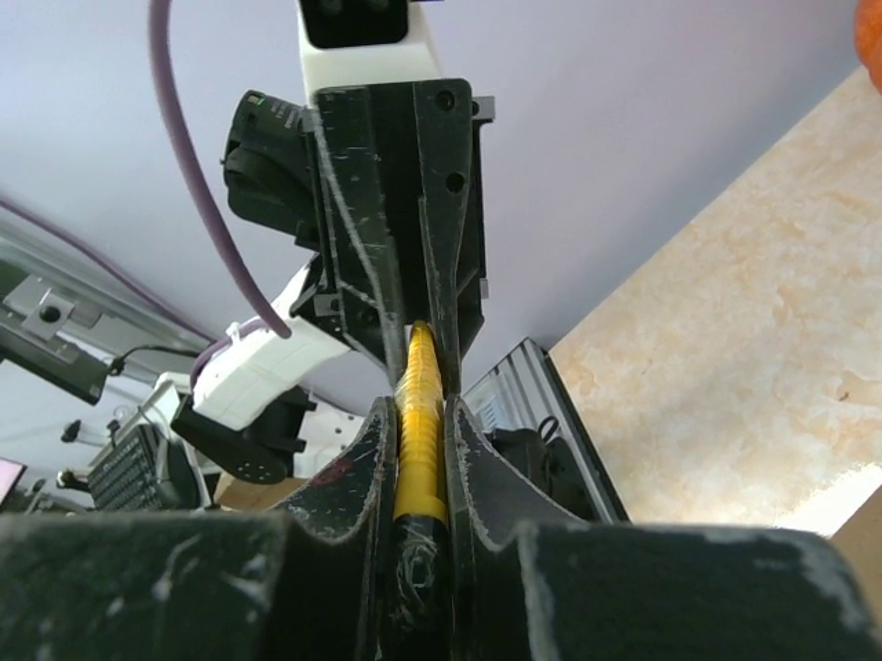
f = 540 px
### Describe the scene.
Two dark grippers meet around a slim yellow and black object, with a white and black robot arm reaching in from above. A beige mottled surface is on the right, with part of an orange object at its top corner. Behind are a pale wall, a keyboard and various pieces of equipment.

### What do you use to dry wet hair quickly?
A hair dryer

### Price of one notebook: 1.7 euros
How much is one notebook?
One notebook costs 1.7 euros.

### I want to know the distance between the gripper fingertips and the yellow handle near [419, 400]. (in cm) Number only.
1.5

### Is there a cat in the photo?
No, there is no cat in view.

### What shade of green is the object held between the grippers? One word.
Yellow

